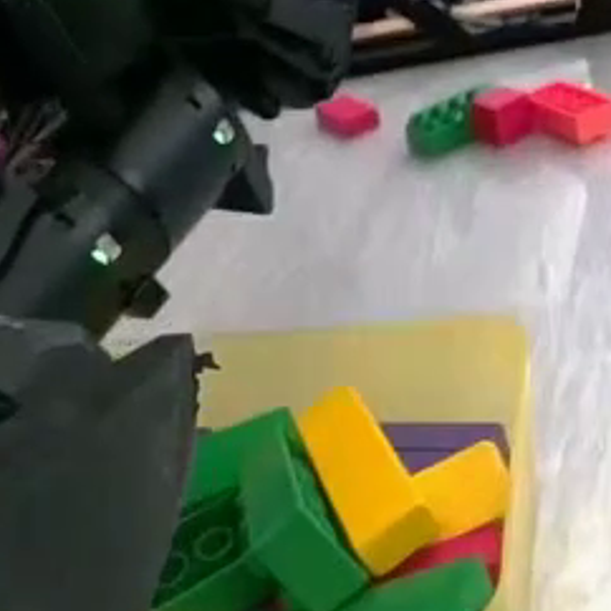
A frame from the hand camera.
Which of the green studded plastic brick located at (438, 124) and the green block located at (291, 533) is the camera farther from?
the green studded plastic brick
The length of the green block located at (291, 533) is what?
5.7 centimetres
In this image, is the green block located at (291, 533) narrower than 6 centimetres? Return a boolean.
true
